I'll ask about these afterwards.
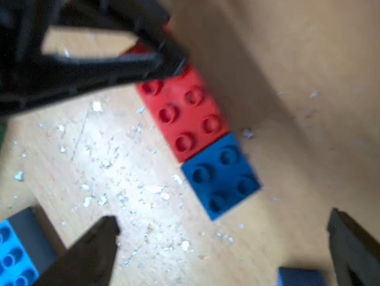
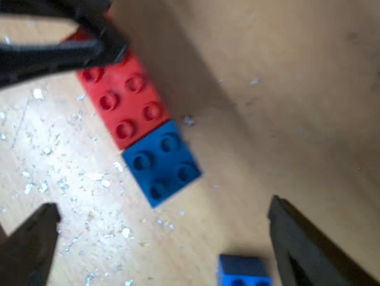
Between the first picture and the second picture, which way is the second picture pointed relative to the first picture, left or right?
right

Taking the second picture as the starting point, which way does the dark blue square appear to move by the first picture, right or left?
right

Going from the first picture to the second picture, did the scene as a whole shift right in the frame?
no

